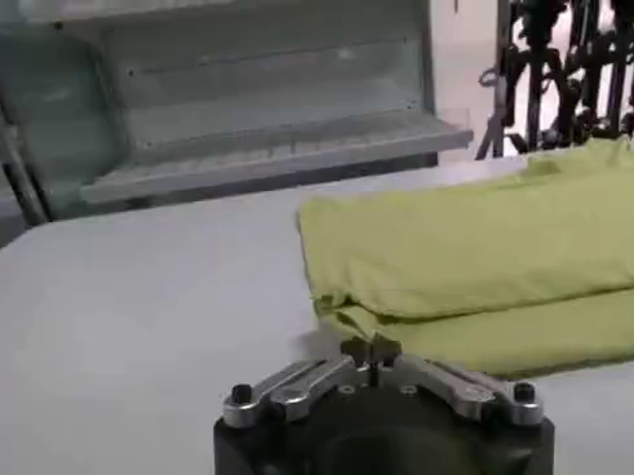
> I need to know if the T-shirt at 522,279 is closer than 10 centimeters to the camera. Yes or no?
No
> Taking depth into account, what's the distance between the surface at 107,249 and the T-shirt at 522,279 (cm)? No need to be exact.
39 centimeters
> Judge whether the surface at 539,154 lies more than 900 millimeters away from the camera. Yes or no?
No
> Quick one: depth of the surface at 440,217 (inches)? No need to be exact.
15 inches
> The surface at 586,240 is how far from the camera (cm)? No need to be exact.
31 centimeters
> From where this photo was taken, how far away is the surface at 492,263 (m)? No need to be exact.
0.30 meters
